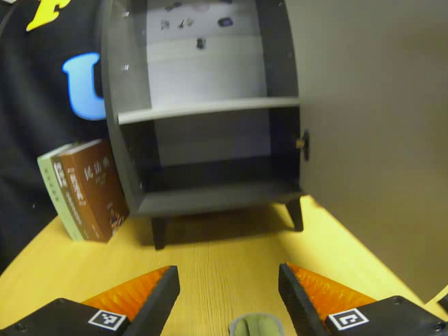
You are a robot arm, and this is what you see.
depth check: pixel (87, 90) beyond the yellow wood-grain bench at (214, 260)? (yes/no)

Yes

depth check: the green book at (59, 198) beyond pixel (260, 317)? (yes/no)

Yes

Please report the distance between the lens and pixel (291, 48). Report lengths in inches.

I'd estimate 14.7 inches.

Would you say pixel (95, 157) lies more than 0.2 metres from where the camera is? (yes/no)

Yes

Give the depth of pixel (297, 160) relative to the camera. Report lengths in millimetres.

It's 444 millimetres away.

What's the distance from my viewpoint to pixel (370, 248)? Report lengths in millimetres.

It's about 212 millimetres away.

